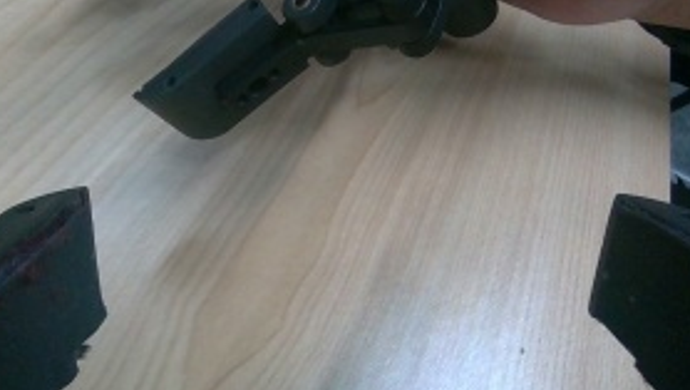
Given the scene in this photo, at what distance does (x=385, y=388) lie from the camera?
149 millimetres

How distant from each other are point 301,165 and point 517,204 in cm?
8.1

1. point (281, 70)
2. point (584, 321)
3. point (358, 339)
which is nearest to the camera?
point (281, 70)

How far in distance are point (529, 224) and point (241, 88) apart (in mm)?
120

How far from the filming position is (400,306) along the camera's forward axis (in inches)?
6.53

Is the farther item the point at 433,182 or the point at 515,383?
the point at 433,182

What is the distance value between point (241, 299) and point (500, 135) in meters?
0.129

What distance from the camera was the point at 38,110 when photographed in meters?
0.174

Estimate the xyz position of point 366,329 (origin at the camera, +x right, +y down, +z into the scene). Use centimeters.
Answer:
(0.6, 3.9, 15.9)

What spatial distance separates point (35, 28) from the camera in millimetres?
196

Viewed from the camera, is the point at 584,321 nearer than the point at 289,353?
No

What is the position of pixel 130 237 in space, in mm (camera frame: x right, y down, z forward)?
(-64, 13, 156)

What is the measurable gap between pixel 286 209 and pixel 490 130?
0.097 meters

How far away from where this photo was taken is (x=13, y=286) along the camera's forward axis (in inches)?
2.34

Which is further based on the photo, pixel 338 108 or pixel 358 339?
pixel 338 108

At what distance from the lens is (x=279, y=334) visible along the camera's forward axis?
5.93 inches

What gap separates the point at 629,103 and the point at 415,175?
12.4cm

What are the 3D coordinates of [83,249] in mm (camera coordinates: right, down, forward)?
(-39, 8, 76)

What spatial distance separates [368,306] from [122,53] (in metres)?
0.133

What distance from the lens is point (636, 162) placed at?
0.774 ft

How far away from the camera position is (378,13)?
12.4 cm

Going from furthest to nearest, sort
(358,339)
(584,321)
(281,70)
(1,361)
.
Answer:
(584,321), (358,339), (281,70), (1,361)

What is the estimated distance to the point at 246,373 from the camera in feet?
0.464
